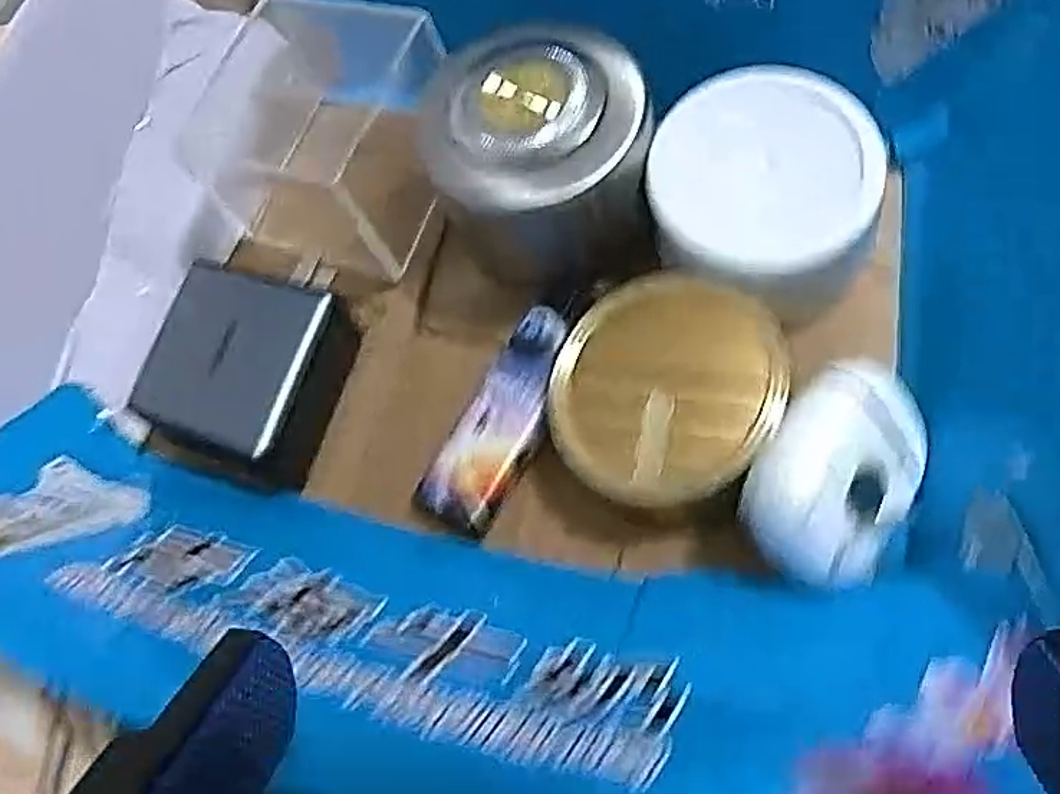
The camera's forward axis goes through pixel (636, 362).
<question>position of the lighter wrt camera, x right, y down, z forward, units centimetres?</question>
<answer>-4.6, 1.2, 24.7</answer>
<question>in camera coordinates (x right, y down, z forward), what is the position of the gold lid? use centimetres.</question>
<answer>0.5, 0.3, 22.7</answer>
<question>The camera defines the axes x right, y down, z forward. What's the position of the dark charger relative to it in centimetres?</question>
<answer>-11.7, -0.6, 23.6</answer>
